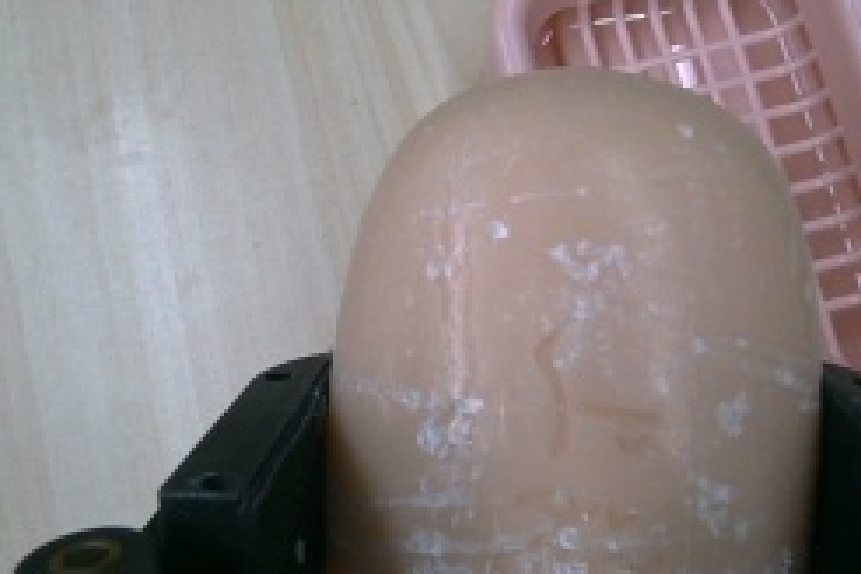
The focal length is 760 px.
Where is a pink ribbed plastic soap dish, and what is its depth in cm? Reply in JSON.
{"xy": [726, 12], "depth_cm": 18.1}
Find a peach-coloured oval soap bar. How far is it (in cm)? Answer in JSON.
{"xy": [575, 369], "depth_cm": 7.2}
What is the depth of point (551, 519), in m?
0.071
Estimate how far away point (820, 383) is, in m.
0.087
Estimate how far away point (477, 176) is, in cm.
7.7
